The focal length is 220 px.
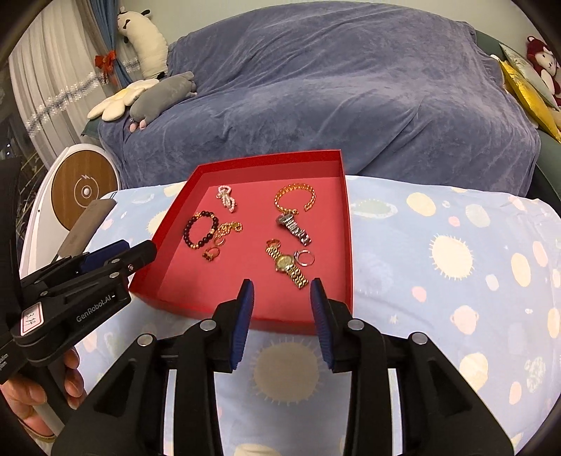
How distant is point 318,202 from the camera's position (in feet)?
0.971

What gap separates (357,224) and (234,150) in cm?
65.9

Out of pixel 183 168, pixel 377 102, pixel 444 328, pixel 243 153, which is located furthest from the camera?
pixel 183 168

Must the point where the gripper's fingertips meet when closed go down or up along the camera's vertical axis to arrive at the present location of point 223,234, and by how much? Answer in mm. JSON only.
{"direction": "up", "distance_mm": 27}

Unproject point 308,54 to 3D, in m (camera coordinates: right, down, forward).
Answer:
(0.132, -0.821, 0.778)

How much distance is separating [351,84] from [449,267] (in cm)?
75.8

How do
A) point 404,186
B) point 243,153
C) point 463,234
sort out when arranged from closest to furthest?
point 463,234 → point 404,186 → point 243,153

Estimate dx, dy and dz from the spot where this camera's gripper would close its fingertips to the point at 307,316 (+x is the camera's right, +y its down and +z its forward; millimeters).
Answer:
(25, 50, 69)

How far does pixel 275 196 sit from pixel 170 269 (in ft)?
0.595

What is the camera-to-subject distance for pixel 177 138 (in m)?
0.800

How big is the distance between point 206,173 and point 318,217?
0.689ft

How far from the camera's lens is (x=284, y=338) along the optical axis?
0.618 ft

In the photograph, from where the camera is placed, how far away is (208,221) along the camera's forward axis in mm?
317

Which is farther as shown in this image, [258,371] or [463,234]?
[463,234]

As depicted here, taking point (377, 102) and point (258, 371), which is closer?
point (258, 371)

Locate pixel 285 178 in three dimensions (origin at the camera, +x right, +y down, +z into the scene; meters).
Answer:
(0.008, -0.079, 0.341)

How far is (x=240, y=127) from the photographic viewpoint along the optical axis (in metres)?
0.722

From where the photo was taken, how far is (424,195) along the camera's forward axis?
0.891 ft

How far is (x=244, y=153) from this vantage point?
77.7 cm

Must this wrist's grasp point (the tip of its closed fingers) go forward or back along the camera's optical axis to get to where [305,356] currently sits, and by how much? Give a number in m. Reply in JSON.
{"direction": "forward", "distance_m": 0.044}

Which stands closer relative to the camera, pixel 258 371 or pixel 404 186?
pixel 258 371

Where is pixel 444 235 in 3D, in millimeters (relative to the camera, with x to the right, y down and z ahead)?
(213, 10, 222)

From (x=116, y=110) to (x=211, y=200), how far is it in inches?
44.43

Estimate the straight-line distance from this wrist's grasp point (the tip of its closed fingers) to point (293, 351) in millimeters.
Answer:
94

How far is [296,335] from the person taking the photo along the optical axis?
188 millimetres

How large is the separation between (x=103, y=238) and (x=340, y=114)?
2.437 ft

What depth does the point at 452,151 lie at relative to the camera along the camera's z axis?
53.5 cm
